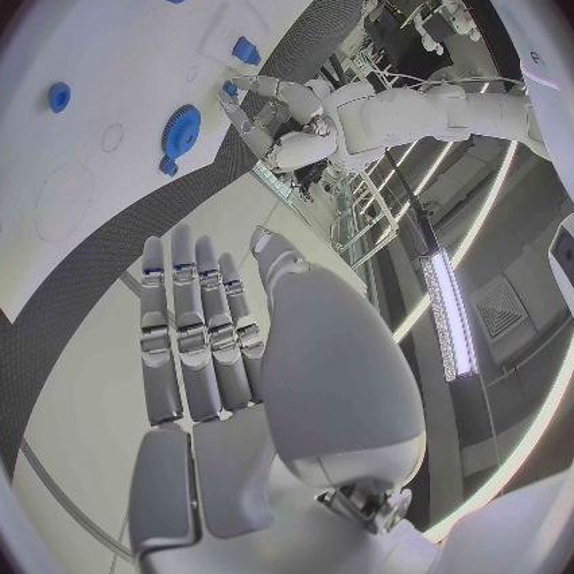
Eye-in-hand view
Which lies at a shorter distance from the camera: point <152, 147> or point <443, 320>? Tell me briefly. -> From the camera's viewpoint, the closer of point <152, 147> and point <443, 320> is point <152, 147>.
closer to camera: point <202, 158> or point <442, 311>? Tell me briefly. -> For point <202, 158> versus point <442, 311>, closer to the camera is point <202, 158>.
Let me know the depth of point <214, 189>. In mm, please. Tell me briefly. -> Measured from the camera, point <214, 189> is 465 mm away.
How far off is point <402, 252> from whoever took this picture (mm)? Tell me briefly. -> The range from the camera to point <402, 252> is 2416 mm.
